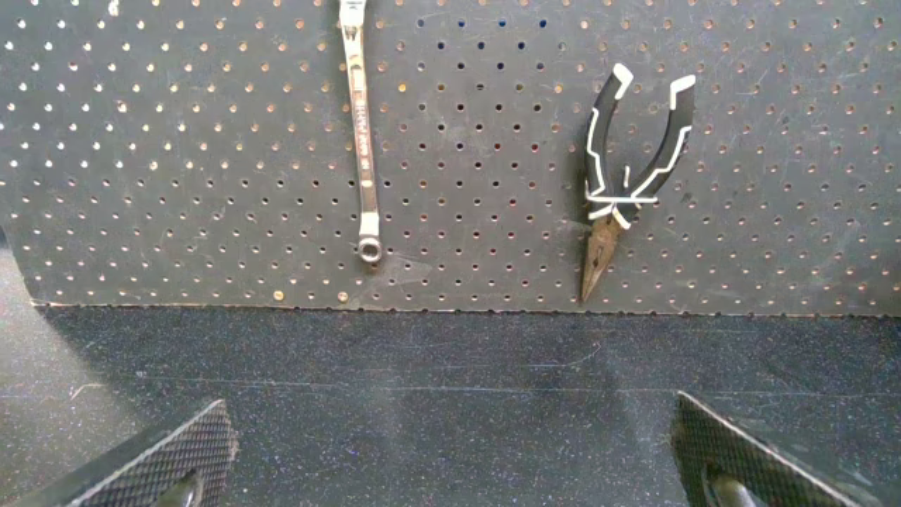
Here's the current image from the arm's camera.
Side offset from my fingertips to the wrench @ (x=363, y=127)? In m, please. Left by 0.066 metres.
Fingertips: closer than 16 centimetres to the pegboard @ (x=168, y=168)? No.
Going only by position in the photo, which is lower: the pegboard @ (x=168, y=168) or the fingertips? The fingertips.
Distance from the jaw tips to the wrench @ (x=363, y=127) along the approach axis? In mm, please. 234 millimetres.
